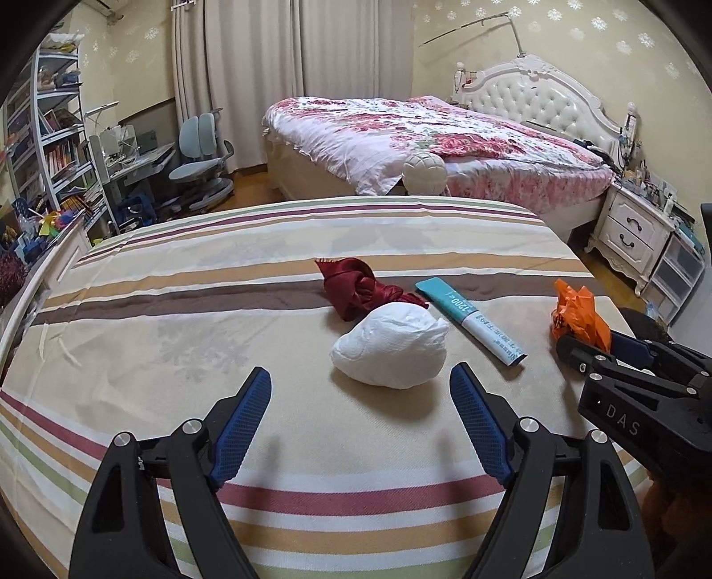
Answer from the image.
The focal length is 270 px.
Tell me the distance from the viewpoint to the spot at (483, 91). 73.4 inches
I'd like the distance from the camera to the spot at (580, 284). 8.3 inches
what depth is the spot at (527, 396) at 5.3 inches
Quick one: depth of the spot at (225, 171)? 88.7 inches
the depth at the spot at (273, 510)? 3.7 inches
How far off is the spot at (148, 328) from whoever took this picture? 7.0 inches
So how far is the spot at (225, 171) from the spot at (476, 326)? 111.2 inches
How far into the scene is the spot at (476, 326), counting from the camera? 6.4 inches
